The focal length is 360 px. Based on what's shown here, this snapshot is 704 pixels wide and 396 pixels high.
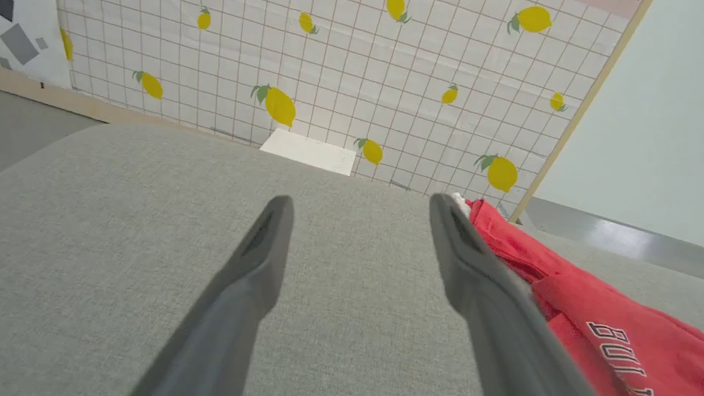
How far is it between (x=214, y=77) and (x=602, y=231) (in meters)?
1.253

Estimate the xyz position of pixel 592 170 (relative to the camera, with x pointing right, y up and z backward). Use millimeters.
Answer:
(722, 84, -1087)

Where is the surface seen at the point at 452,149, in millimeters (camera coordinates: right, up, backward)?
(250, 124, -906)

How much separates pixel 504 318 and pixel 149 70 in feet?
3.405

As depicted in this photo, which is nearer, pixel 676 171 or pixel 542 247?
pixel 542 247

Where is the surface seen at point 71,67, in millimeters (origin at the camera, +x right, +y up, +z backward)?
(-746, 346, -910)

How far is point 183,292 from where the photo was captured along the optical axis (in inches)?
9.55

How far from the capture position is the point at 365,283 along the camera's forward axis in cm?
28.5

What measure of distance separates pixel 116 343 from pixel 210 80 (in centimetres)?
80.9

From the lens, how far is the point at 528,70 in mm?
784

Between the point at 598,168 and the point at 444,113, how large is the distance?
0.576 metres

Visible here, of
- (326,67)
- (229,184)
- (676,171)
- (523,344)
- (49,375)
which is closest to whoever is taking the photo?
(523,344)

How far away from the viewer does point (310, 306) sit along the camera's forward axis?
25.6 centimetres

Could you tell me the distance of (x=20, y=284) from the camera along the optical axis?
220 mm

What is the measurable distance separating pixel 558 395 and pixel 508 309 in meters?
0.023

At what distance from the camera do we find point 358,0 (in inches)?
29.36

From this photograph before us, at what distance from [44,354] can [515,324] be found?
23.9 centimetres

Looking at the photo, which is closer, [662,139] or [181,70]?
[181,70]

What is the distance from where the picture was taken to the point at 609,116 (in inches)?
39.09

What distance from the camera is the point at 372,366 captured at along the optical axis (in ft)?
0.758

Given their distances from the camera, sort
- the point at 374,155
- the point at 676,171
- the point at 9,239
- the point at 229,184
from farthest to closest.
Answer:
the point at 676,171, the point at 374,155, the point at 229,184, the point at 9,239

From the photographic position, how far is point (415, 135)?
0.898 meters

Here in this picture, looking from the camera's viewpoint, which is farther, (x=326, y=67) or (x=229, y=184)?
(x=326, y=67)
